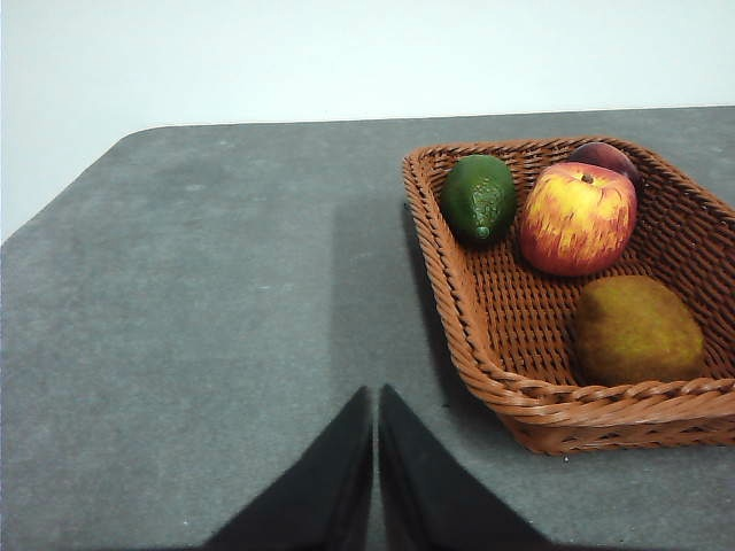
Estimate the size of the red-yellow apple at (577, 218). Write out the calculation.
Actual span ≈ 7.3 cm
Edges: (564, 274), (591, 165)
Apparent span = √((591 - 564)² + (274 - 165)²) = 112 px
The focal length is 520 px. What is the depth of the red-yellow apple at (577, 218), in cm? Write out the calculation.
Distance from the camera = focal length × actual span / apparent span = 520 × 7.3 / 112 = 33.9 cm
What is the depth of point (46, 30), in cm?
61.2
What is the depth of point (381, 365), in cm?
29.9
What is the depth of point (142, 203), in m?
0.486
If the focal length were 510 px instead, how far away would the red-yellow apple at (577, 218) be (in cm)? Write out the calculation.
Distance from the camera = focal length × actual span / apparent span = 510 × 7.3 / 112 = 33.2 cm
